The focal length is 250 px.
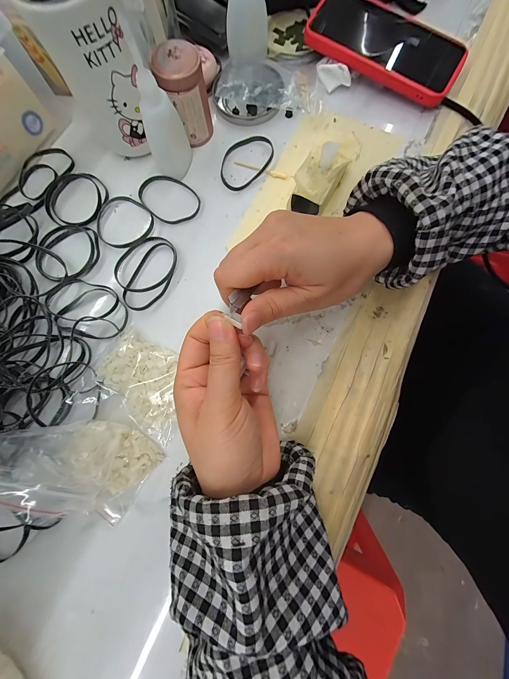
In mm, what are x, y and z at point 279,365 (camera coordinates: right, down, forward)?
(23, 23, 232)

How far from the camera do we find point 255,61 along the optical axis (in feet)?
0.96

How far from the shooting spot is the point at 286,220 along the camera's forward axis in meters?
0.16

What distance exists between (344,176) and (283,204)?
7.0 cm

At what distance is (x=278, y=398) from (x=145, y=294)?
0.16 m

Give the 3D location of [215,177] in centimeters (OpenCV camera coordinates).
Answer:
(-4.2, -17.4, 27.2)

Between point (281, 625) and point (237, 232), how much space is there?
291 mm

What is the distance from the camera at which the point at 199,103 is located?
0.25 meters

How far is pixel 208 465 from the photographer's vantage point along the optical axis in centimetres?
14.6

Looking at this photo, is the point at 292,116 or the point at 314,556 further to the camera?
the point at 292,116

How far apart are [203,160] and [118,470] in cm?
31.4

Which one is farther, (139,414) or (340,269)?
(139,414)

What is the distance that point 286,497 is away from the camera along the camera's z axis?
0.14 metres

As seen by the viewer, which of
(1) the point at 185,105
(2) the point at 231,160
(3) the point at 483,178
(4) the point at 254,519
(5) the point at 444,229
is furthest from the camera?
(2) the point at 231,160

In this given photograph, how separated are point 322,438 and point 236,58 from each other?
1.380ft

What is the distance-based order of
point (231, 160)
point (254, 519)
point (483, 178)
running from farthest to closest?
point (231, 160)
point (483, 178)
point (254, 519)

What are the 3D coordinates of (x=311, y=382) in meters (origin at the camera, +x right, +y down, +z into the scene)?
(0.052, 0.039, 0.228)

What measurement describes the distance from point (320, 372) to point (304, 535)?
121 millimetres

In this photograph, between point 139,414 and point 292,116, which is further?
point 292,116

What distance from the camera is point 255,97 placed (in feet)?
0.91

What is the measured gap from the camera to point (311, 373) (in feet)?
0.75

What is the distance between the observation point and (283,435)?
0.22 m

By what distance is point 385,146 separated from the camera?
28.1cm
